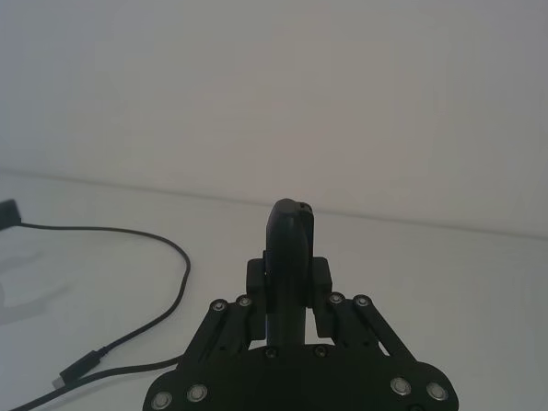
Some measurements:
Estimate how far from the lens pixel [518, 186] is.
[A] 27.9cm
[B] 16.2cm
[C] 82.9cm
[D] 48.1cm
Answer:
[D] 48.1cm
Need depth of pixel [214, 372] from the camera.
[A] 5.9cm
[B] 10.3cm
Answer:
[B] 10.3cm
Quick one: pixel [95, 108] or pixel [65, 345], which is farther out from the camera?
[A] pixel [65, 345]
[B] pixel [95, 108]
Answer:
[B] pixel [95, 108]
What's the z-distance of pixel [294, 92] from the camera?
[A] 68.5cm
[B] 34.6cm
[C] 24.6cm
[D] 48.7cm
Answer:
[D] 48.7cm
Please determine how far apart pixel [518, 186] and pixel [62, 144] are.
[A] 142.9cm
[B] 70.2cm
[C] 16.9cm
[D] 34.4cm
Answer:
[B] 70.2cm
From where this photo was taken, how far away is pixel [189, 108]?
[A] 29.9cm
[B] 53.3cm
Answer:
[B] 53.3cm
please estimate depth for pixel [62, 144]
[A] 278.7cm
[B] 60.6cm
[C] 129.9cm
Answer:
[B] 60.6cm
